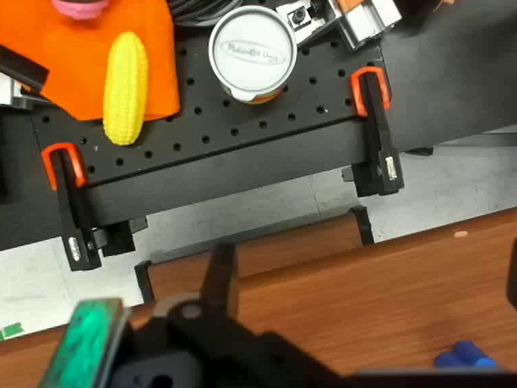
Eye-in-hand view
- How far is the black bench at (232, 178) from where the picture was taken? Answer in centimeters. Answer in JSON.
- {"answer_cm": 44.5}
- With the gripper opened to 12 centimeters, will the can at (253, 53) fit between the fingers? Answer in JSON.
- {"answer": true}
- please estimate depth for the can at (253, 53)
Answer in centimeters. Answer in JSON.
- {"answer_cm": 38.2}
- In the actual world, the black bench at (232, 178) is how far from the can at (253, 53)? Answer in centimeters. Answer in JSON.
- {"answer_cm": 11.4}
